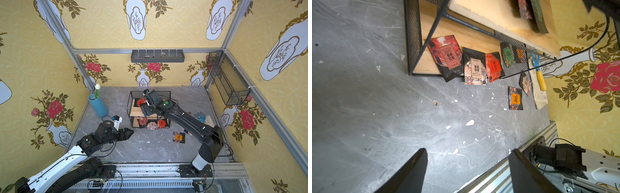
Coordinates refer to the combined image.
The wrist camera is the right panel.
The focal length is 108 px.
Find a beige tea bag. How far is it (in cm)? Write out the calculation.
Position in the image: (475, 69)
Edge pixels: (474, 50), (475, 84)
Size in pixels = sqrt((475 - 474)^2 + (84 - 50)^2) = 34 px
True size: about 8.9 cm
Distance = focal length * true size / size in pixels = 108 * 8.9 / 34 = 28.3 cm
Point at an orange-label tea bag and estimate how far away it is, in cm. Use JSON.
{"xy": [516, 98], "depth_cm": 42.0}
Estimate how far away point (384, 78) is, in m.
0.184
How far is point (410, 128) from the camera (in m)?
0.198
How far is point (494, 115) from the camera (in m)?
0.336
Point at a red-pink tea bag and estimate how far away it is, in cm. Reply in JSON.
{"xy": [447, 56], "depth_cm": 24.0}
